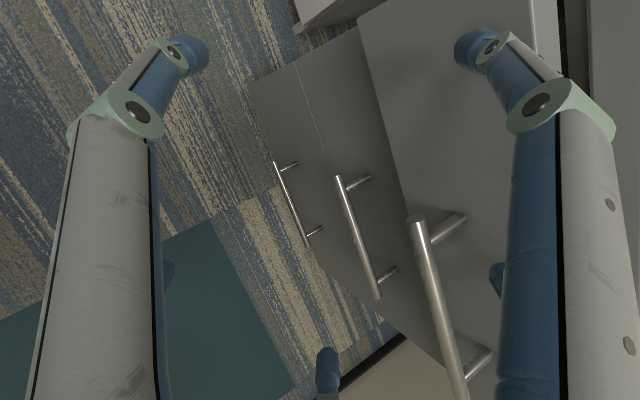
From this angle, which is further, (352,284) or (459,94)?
(352,284)

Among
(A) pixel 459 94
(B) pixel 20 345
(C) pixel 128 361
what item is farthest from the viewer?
(B) pixel 20 345

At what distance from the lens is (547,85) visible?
6.6 cm

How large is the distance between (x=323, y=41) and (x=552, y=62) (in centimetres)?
62.5

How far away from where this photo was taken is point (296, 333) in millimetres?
792

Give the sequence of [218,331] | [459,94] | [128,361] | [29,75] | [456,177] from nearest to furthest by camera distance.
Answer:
1. [128,361]
2. [459,94]
3. [456,177]
4. [29,75]
5. [218,331]

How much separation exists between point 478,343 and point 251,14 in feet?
2.128

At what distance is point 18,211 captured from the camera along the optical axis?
512 millimetres

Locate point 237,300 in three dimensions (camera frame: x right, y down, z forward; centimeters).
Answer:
(-18.2, 22.2, 70.7)

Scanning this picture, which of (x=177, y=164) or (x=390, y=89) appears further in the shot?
(x=177, y=164)

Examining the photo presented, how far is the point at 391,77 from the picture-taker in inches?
8.51

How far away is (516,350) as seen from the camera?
4.0 centimetres

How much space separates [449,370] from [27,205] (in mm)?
644

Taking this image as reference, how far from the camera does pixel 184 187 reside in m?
0.617

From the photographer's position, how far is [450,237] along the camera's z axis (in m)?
0.239

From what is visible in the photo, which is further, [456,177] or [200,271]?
[200,271]

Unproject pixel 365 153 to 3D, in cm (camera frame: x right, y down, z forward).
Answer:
(4.9, -5.0, 34.4)

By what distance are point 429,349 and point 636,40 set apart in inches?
15.85

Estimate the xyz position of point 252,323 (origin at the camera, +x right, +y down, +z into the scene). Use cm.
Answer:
(-15.5, 28.3, 73.3)

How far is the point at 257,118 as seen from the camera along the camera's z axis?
2.154 ft

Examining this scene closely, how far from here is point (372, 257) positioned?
1.490 ft

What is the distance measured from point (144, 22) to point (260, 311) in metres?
0.613

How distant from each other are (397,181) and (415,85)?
0.423 feet
